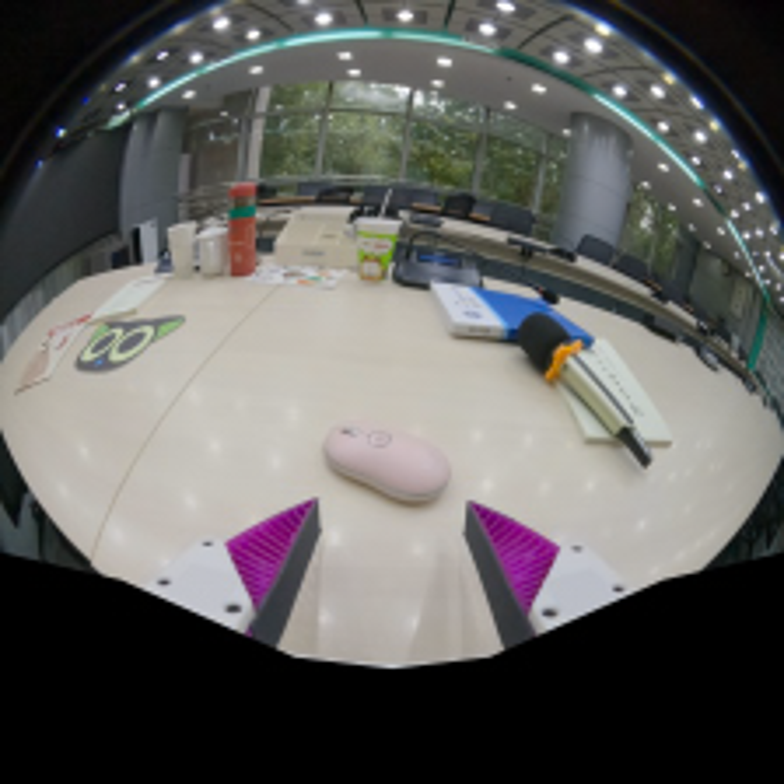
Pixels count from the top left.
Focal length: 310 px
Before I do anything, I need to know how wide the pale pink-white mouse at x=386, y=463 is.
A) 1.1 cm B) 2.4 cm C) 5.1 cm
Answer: C)
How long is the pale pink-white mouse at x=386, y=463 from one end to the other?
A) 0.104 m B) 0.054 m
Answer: A)
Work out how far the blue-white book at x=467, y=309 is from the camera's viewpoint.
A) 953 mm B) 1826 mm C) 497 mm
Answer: C)
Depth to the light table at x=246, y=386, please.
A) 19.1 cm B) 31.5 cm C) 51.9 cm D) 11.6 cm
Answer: B)
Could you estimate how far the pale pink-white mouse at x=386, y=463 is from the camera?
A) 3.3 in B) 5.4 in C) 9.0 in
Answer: C)
